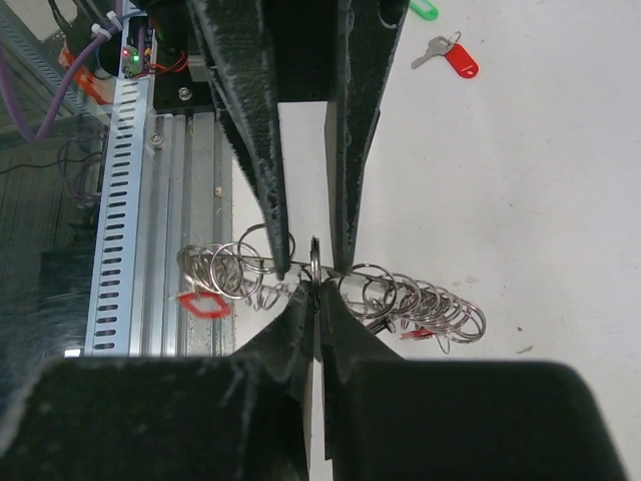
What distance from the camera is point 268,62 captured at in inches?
4.15

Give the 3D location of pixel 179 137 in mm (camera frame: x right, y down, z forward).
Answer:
(-144, -106, 392)

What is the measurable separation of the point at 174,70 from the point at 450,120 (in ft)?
0.953

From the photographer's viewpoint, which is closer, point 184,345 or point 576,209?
point 184,345

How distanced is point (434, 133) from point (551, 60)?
0.512 ft

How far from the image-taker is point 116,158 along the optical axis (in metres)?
0.387

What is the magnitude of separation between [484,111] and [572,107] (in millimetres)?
87

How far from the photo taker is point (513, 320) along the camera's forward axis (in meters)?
0.316

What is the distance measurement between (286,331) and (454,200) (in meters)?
0.296

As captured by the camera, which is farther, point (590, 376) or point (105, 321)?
point (105, 321)

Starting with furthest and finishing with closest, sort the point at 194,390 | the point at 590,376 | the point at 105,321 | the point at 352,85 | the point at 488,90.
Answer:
the point at 488,90
the point at 105,321
the point at 590,376
the point at 352,85
the point at 194,390

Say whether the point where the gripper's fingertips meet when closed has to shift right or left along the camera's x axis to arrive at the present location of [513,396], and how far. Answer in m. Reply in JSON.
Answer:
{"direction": "right", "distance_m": 0.017}

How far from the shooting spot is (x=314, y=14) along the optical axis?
0.121 m

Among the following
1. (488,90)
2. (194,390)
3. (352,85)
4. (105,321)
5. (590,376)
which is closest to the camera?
(194,390)

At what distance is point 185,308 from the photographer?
0.334 m

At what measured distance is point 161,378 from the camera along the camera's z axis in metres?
0.033

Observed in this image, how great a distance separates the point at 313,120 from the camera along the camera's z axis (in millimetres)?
389

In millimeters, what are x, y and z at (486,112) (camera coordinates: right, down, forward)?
(163, -129, 384)

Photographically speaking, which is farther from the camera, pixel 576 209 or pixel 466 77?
pixel 466 77

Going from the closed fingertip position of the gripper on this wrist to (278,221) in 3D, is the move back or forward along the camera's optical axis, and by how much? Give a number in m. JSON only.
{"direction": "back", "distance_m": 0.028}

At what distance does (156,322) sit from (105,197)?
13.7 centimetres

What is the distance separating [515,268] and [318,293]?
0.850 feet

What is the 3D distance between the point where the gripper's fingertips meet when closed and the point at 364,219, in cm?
20.9

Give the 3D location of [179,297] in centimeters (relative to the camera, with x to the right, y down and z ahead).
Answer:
(-12.3, 4.7, 33.7)

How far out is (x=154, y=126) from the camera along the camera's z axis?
39.7 centimetres

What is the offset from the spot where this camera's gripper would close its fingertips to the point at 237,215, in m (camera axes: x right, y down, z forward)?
(-0.076, -0.043, 0.208)

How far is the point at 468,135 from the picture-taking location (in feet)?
1.234
